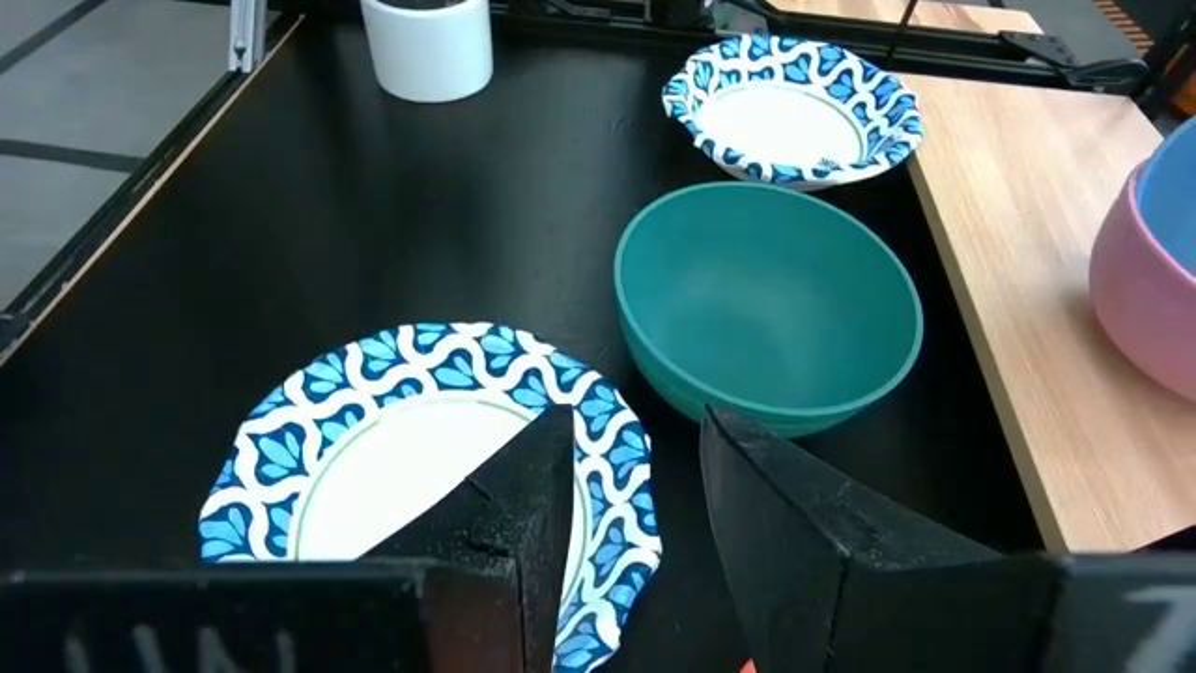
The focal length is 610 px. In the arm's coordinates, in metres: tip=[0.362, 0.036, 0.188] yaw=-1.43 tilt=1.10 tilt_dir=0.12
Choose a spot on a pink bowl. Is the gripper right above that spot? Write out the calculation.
Pink bowl: pixel (1140, 283)
Spot straight below the gripper: (614, 656)
Offset right in the picture ≈ 0.231 m
Offset up in the picture ≈ 0.138 m
Picture right, in the arm's axes = (cos(yaw), sin(yaw)) = (cos(-1.43), sin(-1.43)) = (0.140, -0.990)
Picture up, in the arm's axes = (-sin(yaw), cos(yaw)) = (0.990, 0.140)
Move = offset right × picture right + offset up × picture up = 0.231 × (0.140, -0.990) + 0.138 × (0.990, 0.140) = (0.169, -0.209) m
Goal = tip + move = (0.362, 0.036) + (0.169, -0.209) = (0.531, -0.173) m
Distance to move = √(0.169² + (-0.209)²) = 0.269 m
Lined up (within 0.02 m)? 0.269 ≥ 0.02, so no
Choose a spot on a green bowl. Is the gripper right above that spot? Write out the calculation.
Green bowl: pixel (770, 307)
Spot straight below the gripper: (614, 656)
Offset right in the picture ≈ 0.095 m
Offset up in the picture ≈ 0.195 m
Picture right, in the arm's axes = (cos(yaw), sin(yaw)) = (cos(-1.43), sin(-1.43)) = (0.140, -0.990)
Picture up, in the arm's axes = (-sin(yaw), cos(yaw)) = (0.990, 0.140)
Move = offset right × picture right + offset up × picture up = 0.095 × (0.140, -0.990) + 0.195 × (0.990, 0.140) = (0.206, -0.067) m
Goal = tip + move = (0.362, 0.036) + (0.206, -0.067) = (0.568, -0.031) m
Distance to move = √(0.206² + (-0.067)²) = 0.217 m
Lined up (within 0.02 m)? 0.217 ≥ 0.02, so no
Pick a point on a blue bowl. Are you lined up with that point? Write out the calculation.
Blue bowl: pixel (1155, 187)
Spot straight below the gripper: (614, 656)
Offset right in the picture ≈ 0.264 m
Offset up in the picture ≈ 0.195 m
Picture right, in the arm's axes = (cos(yaw), sin(yaw)) = (cos(-1.43), sin(-1.43)) = (0.140, -0.990)
Picture up, in the arm's axes = (-sin(yaw), cos(yaw)) = (0.990, 0.140)
Move = offset right × picture right + offset up × picture up = 0.264 × (0.140, -0.990) + 0.195 × (0.990, 0.140) = (0.230, -0.234) m
Goal = tip + move = (0.362, 0.036) + (0.230, -0.234) = (0.592, -0.198) m
Distance to move = √(0.230² + (-0.234)²) = 0.328 m
Lined up (within 0.02 m)? 0.328 ≥ 0.02, so no
